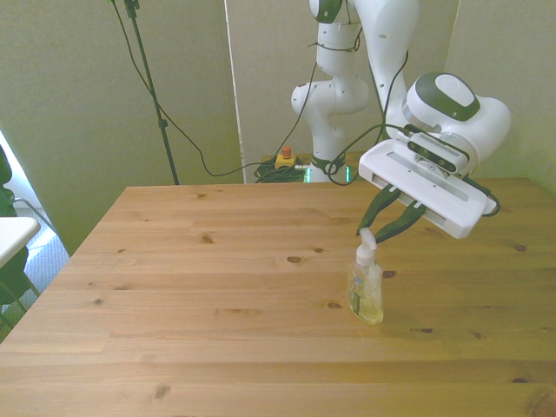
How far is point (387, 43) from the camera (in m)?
0.667
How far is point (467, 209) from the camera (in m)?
0.480
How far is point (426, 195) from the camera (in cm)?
50.3
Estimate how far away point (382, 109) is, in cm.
70.1
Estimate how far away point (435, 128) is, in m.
0.571
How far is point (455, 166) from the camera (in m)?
0.513
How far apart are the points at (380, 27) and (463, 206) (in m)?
0.387
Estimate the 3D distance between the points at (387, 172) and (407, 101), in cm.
14.4
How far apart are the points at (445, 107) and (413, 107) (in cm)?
4.9
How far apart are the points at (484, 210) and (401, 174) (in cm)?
12.4
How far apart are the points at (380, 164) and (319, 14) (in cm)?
45.7
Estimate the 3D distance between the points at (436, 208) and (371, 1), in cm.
42.7
